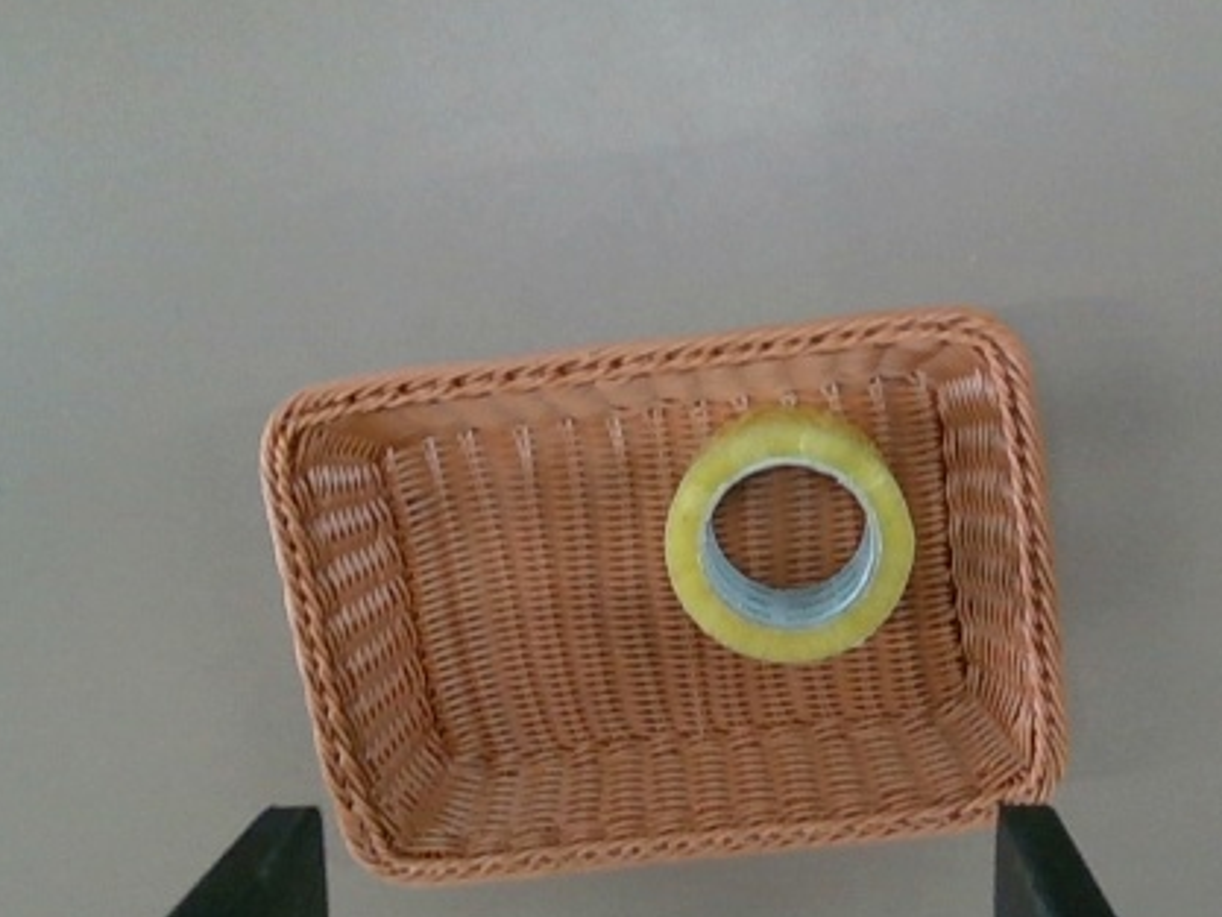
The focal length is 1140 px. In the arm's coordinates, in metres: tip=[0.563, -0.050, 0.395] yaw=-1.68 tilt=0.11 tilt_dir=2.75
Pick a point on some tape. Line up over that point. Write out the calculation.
Tape: at (684, 549)
Where the gripper would land: (737, 383)
Offset right in the image ≈ -0.025 m
Offset up in the image ≈ -0.068 m
Image right, in the arm's axes = (cos(yaw), sin(yaw)) = (cos(-1.68), sin(-1.68)) = (-0.109, -0.994)
Image up, in the arm's axes = (-sin(yaw), cos(yaw)) = (0.994, -0.109)
Move = offset right × image right + offset up × image up = -0.025 × (-0.109, -0.994) + (-0.068) × (0.994, -0.109) = (-0.065, 0.032) m
New position = tip + move = (0.563, -0.050) + (-0.065, 0.032) = (0.498, -0.018) m
Length of the move = √((-0.065)² + 0.032²) = 0.072 m
Lined up already (within 0.02 m)? 0.072 ≥ 0.02, so no
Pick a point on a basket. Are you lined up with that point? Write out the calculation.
Basket: at (640, 364)
Where the gripper would land: (737, 383)
Offset right in the image ≈ -0.041 m
Offset up in the image ≈ 0.016 m
Image right, in the arm's axes = (cos(yaw), sin(yaw)) = (cos(-1.68), sin(-1.68)) = (-0.109, -0.994)
Image up, in the arm's axes = (-sin(yaw), cos(yaw)) = (0.994, -0.109)
Move = offset right × image right + offset up × image up = -0.041 × (-0.109, -0.994) + 0.016 × (0.994, -0.109) = (0.020, 0.039) m
New position = tip + move = (0.563, -0.050) + (0.020, 0.039) = (0.583, -0.011) m
Length of the move = √(0.020² + 0.039²) = 0.044 m
Lined up (within 0.02 m)? 0.044 ≥ 0.02, so no
